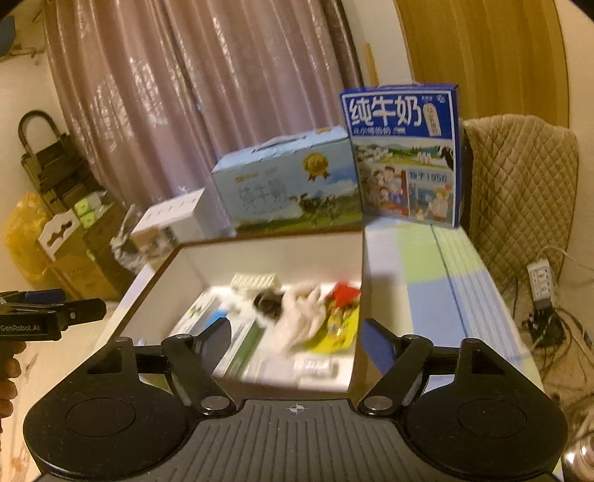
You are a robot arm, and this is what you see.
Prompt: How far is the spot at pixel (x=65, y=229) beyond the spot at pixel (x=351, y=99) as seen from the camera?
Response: 72.2 centimetres.

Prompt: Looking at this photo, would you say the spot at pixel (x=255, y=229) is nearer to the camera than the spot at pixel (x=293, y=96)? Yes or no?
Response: Yes.

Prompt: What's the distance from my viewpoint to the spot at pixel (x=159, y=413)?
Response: 4.9 centimetres.

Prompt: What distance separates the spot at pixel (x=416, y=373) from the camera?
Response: 6.9 centimetres.

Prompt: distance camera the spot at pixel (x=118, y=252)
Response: 108.2 centimetres.

